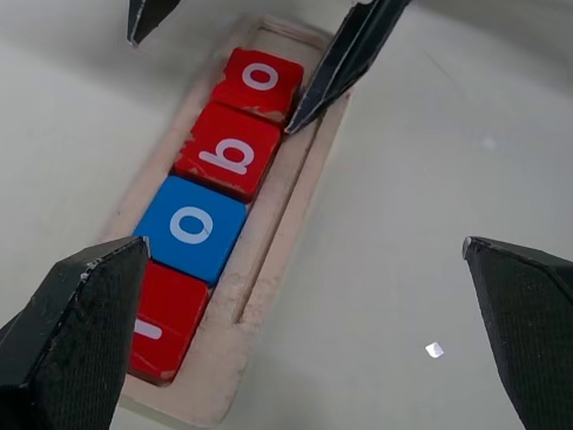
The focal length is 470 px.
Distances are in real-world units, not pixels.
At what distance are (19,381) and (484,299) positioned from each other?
0.084 metres

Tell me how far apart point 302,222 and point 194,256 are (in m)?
0.040

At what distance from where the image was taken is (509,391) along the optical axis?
0.287 ft

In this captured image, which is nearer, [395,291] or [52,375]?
[52,375]

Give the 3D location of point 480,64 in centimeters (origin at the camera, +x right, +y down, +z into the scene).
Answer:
(8.7, -6.8, 21.1)

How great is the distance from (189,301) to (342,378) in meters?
0.053

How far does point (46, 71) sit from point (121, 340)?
0.486ft

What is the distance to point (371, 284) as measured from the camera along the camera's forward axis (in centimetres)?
15.9

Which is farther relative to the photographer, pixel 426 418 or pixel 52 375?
pixel 426 418

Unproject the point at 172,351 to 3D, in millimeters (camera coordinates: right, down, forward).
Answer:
(-33, 40, 132)

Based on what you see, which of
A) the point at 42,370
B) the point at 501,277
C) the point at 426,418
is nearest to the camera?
the point at 42,370

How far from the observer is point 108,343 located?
7.7 centimetres

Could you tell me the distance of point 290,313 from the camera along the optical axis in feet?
0.493

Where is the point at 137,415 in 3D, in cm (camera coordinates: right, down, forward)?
(-4.2, 5.7, 12.9)

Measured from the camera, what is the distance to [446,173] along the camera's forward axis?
18.3cm

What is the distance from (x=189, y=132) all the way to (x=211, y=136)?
0.48 inches

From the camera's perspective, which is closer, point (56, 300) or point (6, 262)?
point (56, 300)

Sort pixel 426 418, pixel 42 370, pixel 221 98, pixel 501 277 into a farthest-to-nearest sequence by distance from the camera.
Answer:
pixel 221 98, pixel 426 418, pixel 501 277, pixel 42 370

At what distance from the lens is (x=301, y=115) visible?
0.171m

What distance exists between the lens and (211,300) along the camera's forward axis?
0.474ft

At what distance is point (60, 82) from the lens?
0.184 m

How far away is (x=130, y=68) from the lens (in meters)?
0.192

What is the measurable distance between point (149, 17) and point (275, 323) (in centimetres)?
12.3
